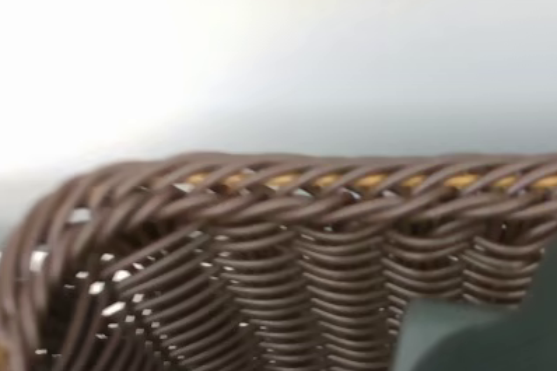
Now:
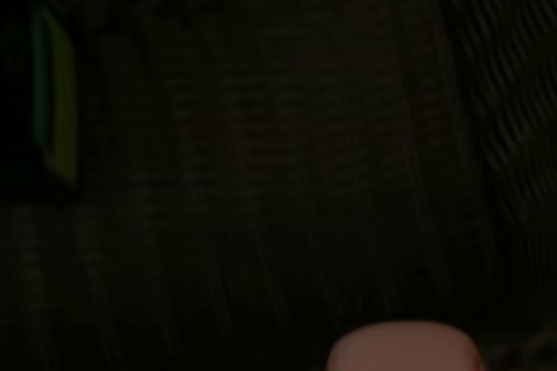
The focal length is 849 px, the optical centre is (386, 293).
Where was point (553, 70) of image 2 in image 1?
out of view
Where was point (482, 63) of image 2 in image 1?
out of view
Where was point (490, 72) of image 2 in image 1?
out of view
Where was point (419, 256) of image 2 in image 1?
out of view
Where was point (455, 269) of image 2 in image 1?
out of view
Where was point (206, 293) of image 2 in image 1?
out of view
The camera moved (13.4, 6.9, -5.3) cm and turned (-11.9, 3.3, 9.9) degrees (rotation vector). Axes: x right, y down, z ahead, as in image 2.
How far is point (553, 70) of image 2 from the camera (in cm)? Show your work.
In image 1: out of view, so can't triangulate
Estimated depth ≈ 27.5 cm
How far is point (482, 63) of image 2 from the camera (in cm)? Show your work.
In image 1: out of view, so can't triangulate
Estimated depth ≈ 31.3 cm
